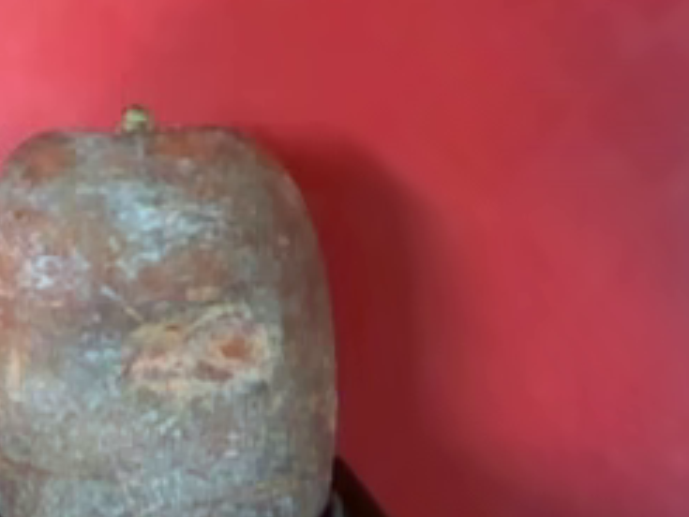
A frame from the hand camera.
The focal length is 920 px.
Quick one: depth of the surface at [285, 324] (m)? Roughly is fine. Digits only.
0.08

From where this photo was taken, how far away is the surface at [642, 102] (m)? Roughly is fine. Digits only.
0.11

Checking: how far is the surface at [341, 43] from my camera right now (m)? Roughly is fine. Digits only.
0.10

Could you estimate how far the surface at [7, 307] is from the camera (m)? Roughly is fine. Digits only.
0.08

From this vantage point, how far off is the surface at [305, 220] (m)? Roughly is fine. Digits only.
0.09

Estimate the camera's range to the surface at [403, 386]. Measure in m. Roughly is fine. Digits only.
0.11

How far from the surface at [403, 386] is the surface at [305, 220] (m)? Roughly is fine. Digits only.
0.03

Find the distance between the surface at [341, 43] and the surface at [7, 307]. Measure in m. Roughly is fine. Digits only.
0.05

